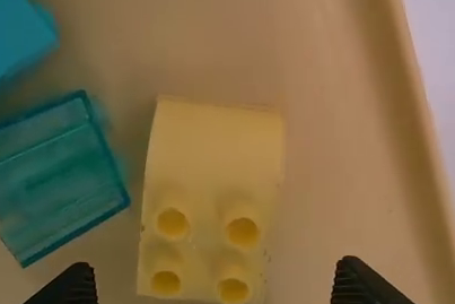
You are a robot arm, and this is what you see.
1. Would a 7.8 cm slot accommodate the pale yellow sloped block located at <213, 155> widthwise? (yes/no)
Yes.
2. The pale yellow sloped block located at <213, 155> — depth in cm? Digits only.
10.4
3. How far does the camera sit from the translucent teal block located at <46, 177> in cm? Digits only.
10.6
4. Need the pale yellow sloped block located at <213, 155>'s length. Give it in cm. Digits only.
4.9
